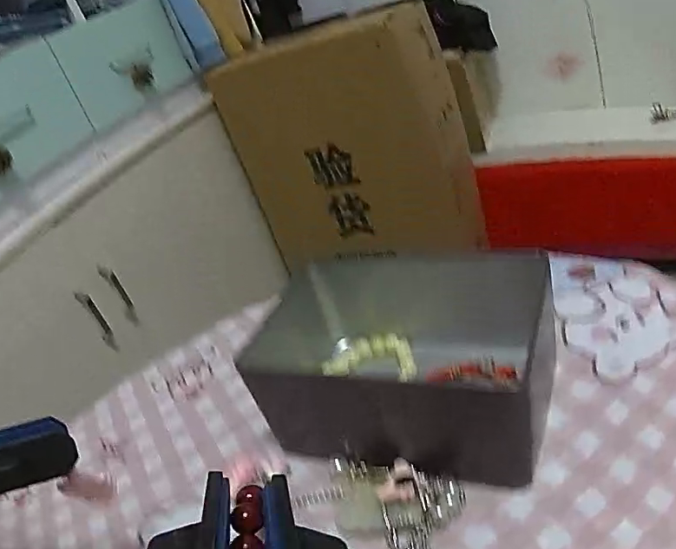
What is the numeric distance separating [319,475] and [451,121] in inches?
41.29

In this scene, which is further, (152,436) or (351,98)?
(351,98)

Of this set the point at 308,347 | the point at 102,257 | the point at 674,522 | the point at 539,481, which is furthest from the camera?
the point at 102,257

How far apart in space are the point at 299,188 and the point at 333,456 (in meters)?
0.966

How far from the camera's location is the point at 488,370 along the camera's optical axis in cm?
28.8

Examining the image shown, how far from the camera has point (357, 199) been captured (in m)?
1.158

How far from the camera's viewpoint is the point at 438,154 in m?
1.048

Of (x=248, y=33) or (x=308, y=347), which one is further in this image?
(x=248, y=33)

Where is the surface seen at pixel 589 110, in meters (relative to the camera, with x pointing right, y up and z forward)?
(0.777, 0.516, 1.460)

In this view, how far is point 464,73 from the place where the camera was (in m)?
1.273

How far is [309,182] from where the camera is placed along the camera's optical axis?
46.19 inches

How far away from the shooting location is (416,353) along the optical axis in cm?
32.1

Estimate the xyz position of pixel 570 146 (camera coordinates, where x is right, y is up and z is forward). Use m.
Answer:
(0.618, 0.350, 1.296)

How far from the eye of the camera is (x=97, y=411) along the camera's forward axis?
37.4 centimetres

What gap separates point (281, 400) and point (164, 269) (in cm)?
80.9

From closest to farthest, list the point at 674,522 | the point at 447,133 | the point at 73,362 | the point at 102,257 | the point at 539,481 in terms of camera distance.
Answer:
the point at 674,522, the point at 539,481, the point at 73,362, the point at 102,257, the point at 447,133

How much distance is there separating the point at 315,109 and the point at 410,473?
36.30 inches

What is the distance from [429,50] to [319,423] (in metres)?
1.056

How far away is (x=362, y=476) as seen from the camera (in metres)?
0.254

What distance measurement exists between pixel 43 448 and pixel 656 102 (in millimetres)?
1703

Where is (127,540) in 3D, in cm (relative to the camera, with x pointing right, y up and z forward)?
(-11.6, -15.0, 25.9)

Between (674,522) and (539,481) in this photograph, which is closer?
(674,522)

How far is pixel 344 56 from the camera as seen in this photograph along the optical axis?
3.153 ft
